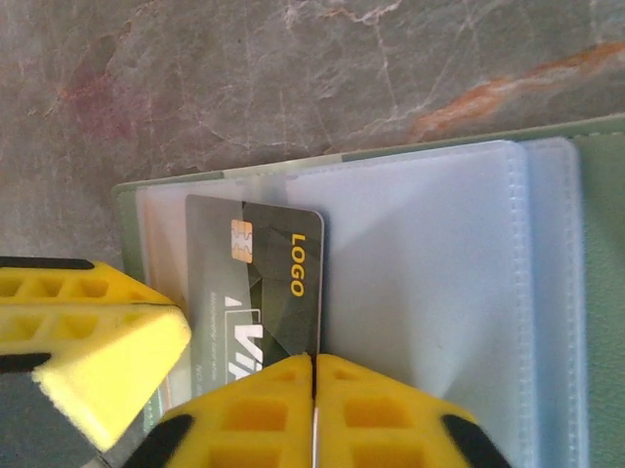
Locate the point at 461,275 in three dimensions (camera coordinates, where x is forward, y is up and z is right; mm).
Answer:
(77, -9, 29)

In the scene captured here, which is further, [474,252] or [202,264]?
[202,264]

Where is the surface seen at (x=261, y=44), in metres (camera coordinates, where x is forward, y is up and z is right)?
(0.109, 0.054, -0.016)

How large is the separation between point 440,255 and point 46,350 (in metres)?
0.097

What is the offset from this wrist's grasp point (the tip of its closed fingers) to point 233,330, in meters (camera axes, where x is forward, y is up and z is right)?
(0.019, 0.006, -0.025)

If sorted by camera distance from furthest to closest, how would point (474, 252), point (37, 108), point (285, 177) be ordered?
point (37, 108), point (285, 177), point (474, 252)

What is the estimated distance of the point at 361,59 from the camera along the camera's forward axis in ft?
0.299

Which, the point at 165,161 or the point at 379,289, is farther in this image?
the point at 165,161

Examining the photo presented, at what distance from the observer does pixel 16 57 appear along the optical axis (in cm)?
22.5

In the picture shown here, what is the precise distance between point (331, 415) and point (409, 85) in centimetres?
6.9

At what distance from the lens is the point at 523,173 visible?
0.070 m

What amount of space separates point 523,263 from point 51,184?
0.233 m

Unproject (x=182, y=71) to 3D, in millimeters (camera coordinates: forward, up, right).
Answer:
(132, 56, -47)

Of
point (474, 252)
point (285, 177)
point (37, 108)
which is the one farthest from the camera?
point (37, 108)

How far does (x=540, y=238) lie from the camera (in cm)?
7.0

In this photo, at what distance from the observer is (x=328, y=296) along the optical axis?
9.6 centimetres

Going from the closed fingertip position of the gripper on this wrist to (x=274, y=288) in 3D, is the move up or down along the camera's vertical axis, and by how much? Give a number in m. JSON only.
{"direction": "up", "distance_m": 0.020}

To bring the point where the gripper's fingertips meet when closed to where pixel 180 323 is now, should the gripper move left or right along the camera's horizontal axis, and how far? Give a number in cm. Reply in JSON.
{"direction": "left", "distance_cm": 4.3}

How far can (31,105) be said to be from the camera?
217 millimetres

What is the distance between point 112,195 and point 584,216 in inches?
6.74

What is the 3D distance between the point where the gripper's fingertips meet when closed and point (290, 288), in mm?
22

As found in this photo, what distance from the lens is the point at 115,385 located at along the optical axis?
10.3cm

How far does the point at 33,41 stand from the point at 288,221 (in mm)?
212

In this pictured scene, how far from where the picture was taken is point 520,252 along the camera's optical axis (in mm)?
71

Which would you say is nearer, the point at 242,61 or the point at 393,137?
the point at 393,137

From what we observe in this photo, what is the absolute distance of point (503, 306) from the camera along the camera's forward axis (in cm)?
7.4

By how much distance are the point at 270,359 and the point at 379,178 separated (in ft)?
0.185
